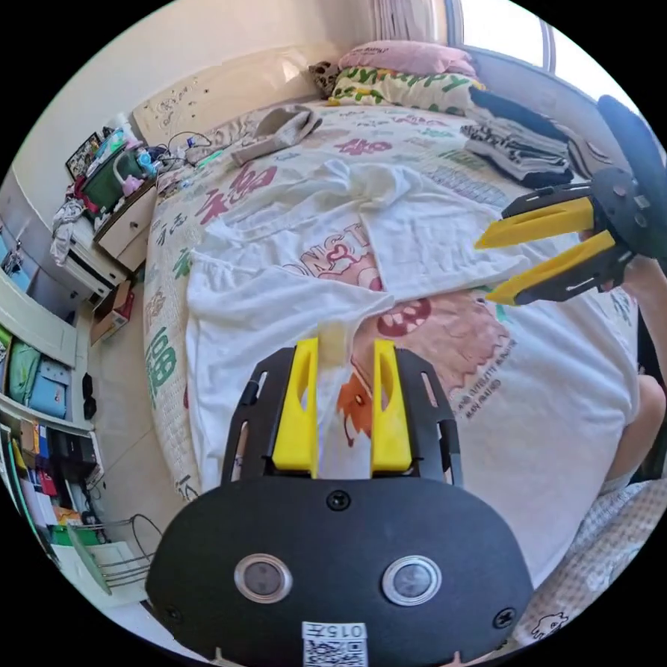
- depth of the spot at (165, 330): 25.5 centimetres
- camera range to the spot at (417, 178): 25.4 centimetres
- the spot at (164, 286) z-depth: 30.5 centimetres
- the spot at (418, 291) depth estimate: 19.8 centimetres
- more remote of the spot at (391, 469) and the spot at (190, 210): The spot at (190, 210)
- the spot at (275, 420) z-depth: 7.3 centimetres
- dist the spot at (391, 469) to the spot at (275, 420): 4.5 centimetres
